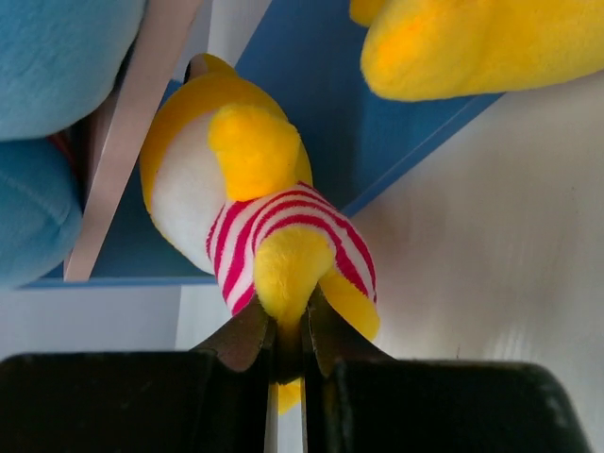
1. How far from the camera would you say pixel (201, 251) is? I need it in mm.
That's 171 millimeters.
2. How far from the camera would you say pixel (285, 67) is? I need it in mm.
That's 278 millimeters.
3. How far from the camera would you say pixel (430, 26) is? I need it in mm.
That's 101 millimeters.
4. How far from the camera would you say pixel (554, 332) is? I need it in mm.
That's 137 millimeters.
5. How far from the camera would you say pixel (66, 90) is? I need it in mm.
That's 91 millimeters.
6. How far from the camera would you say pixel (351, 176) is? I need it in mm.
That's 217 millimeters.
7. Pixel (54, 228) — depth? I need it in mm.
Somewhere near 137 millimeters.
